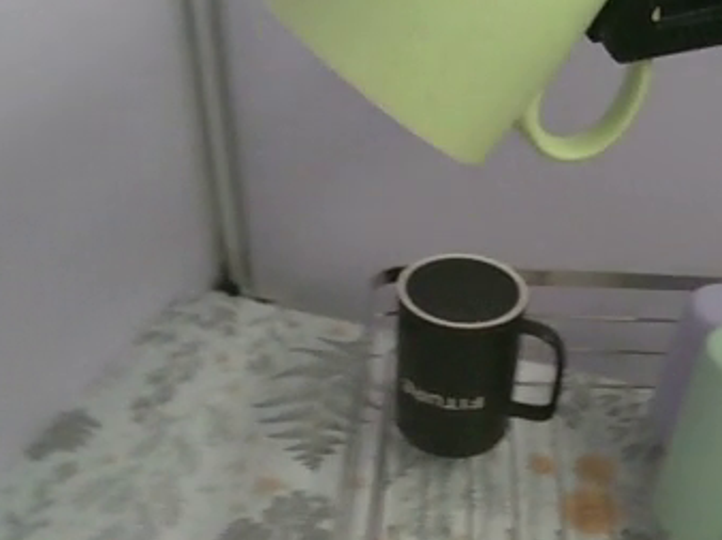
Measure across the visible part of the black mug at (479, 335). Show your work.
Physical size ≈ 13.0 cm
Opposite edges: (479, 259), (479, 453)
Size in the image = 453 − 259 = 194 px
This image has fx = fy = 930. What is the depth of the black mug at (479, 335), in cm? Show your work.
Distance from the camera = focal length × physical size ÷ size in the image = 930 × 13.0 ÷ 194 = 62.3 cm
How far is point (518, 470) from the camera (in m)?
0.660
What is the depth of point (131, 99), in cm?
68.5
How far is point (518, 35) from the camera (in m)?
0.243
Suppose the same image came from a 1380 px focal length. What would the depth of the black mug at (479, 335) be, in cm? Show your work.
Distance from the camera = focal length × physical size ÷ size in the image = 1380 × 13.0 ÷ 194 = 92.5 cm
